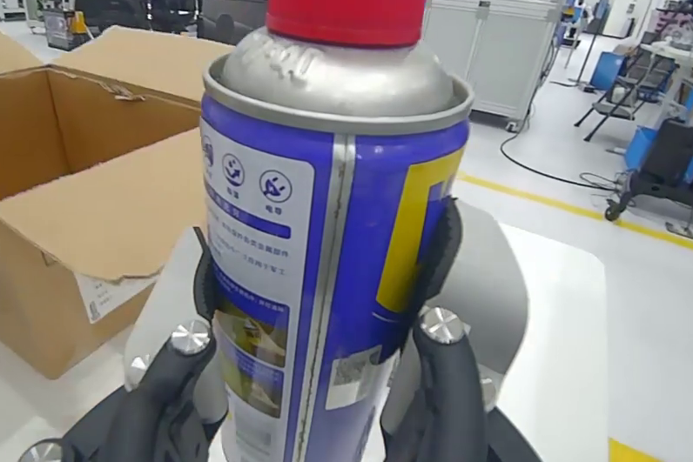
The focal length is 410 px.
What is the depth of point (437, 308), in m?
0.085
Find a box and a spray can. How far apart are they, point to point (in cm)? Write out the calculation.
Box: pixel (39, 191), depth: about 25.2 cm
Spray can: pixel (333, 128), depth: about 7.7 cm
Difference across the image: about 17.1 cm
Depth difference = 25.2 - 7.7 = 17.5 cm
Straight-line distance = sqrt(difference across the image^2 + depth difference^2) = sqrt(17.1^2 + 17.5^2) = 24.5 cm
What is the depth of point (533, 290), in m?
0.457
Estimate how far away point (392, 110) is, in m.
0.079
